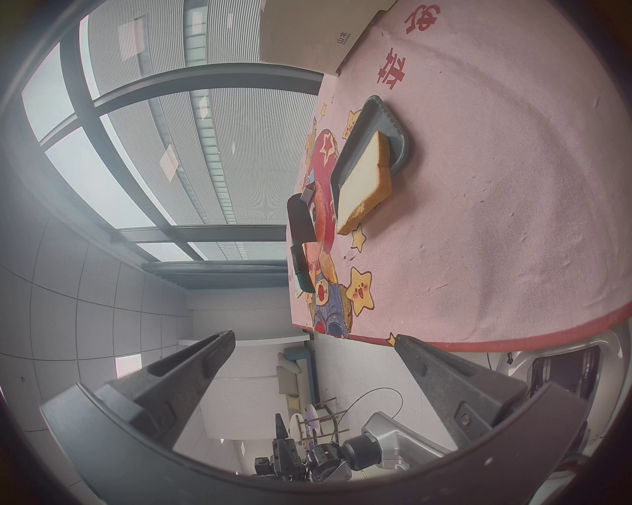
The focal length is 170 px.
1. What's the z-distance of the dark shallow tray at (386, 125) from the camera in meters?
0.14m
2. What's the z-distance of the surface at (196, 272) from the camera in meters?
2.15m
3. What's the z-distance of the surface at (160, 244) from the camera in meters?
1.72m
